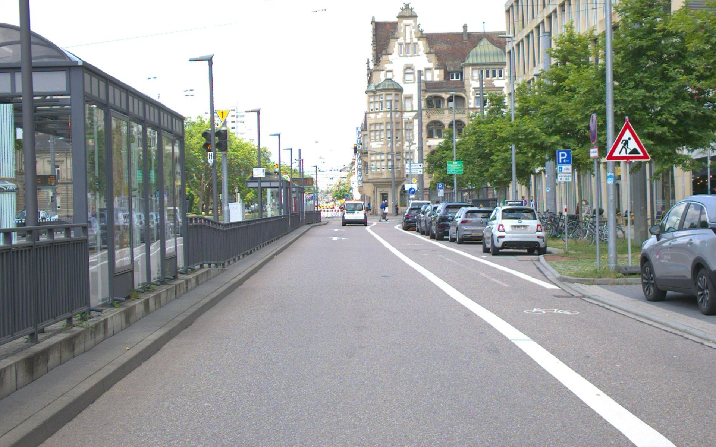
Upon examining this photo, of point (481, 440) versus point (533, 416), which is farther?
point (533, 416)

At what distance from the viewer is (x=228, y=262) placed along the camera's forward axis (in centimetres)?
2603

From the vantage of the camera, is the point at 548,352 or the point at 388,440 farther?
the point at 548,352

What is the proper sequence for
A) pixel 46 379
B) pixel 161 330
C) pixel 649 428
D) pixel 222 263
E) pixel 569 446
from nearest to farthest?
pixel 569 446, pixel 649 428, pixel 46 379, pixel 161 330, pixel 222 263

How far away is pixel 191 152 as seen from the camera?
21016 mm

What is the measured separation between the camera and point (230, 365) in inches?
475

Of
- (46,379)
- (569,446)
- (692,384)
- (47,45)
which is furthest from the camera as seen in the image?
(47,45)

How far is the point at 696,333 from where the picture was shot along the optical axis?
1545cm

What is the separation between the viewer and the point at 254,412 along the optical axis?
366 inches

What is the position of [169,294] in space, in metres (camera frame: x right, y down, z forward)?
(-2.42, 0.98, 16.58)

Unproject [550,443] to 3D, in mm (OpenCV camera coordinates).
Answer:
(1263, 1448, 8278)

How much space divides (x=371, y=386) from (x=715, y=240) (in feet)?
25.9

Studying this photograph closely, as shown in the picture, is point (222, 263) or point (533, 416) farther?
point (222, 263)

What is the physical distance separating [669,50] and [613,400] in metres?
26.5

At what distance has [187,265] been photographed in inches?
774

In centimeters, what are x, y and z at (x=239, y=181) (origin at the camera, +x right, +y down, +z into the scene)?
(-285, -90, 3136)

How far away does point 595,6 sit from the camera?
261 ft

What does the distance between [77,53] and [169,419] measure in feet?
20.6

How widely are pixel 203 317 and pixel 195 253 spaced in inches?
186

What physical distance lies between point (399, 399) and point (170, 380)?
2.15 metres

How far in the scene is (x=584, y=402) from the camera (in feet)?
32.7

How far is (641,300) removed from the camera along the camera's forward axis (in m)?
20.2

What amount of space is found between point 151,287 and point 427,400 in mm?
7524
